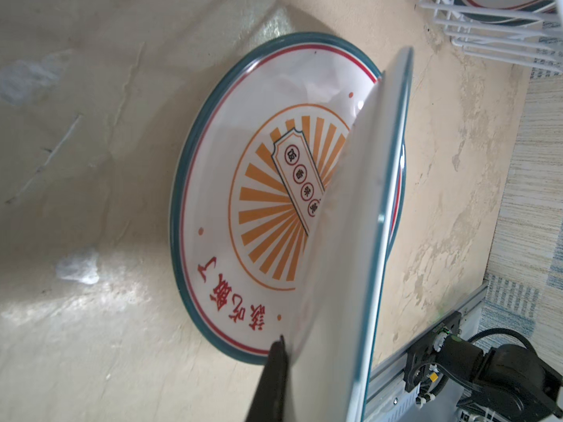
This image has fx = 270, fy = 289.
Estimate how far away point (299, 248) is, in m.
0.193
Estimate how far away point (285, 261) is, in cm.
18.7
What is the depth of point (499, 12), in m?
0.209
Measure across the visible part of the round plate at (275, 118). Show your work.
True span ≈ 15.7 cm
Edges: (201, 332), (309, 32)
Span in the image = √((309 − 201)² + (332 − 32)²) = 319 px
